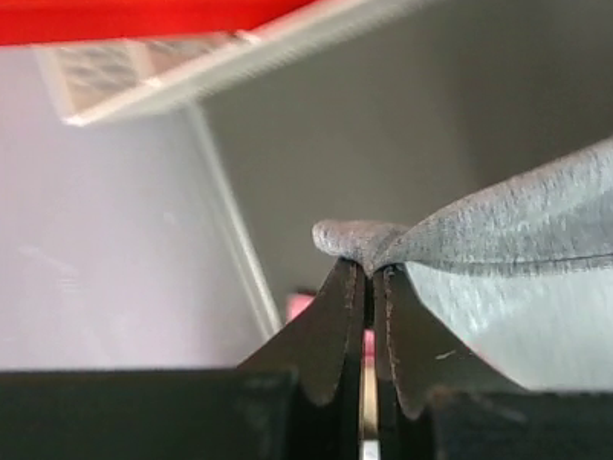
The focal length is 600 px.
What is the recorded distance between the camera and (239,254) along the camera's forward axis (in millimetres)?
515

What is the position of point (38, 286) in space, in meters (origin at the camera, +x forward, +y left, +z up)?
(0.417, 0.176, -0.037)

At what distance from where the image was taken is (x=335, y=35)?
1.315 feet

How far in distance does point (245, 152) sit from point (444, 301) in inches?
11.04

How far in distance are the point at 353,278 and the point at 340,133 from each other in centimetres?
31.3

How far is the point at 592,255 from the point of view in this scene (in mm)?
211

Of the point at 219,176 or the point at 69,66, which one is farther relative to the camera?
the point at 219,176

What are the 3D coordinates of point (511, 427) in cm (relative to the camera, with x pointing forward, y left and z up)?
(3.2, -1.1, -1.1)

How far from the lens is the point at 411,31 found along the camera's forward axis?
376mm

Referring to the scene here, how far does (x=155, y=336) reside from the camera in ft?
1.60

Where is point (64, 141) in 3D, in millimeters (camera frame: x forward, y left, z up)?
(450, 175, 65)

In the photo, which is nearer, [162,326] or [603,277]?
[603,277]

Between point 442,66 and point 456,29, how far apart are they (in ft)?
0.08

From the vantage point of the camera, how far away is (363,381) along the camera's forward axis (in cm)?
8.9

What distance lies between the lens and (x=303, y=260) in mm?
471

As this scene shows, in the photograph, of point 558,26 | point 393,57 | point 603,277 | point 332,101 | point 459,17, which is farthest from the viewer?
point 332,101

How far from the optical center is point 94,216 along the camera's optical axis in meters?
0.46

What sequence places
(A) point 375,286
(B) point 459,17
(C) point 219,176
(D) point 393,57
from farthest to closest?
(C) point 219,176 → (D) point 393,57 → (B) point 459,17 → (A) point 375,286

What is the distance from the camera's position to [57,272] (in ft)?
1.41

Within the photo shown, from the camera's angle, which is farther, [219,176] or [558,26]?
[219,176]

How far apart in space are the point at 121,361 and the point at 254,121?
202mm

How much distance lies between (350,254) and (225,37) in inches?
11.12

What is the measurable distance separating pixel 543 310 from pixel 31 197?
344 mm
